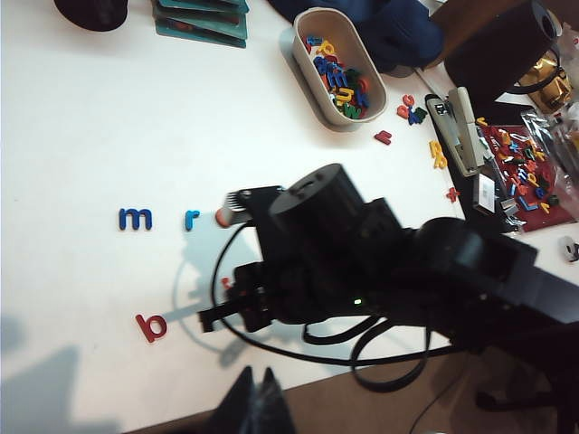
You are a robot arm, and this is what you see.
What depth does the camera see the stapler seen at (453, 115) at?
29.7 inches
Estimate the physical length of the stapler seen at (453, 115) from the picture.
5.9 inches
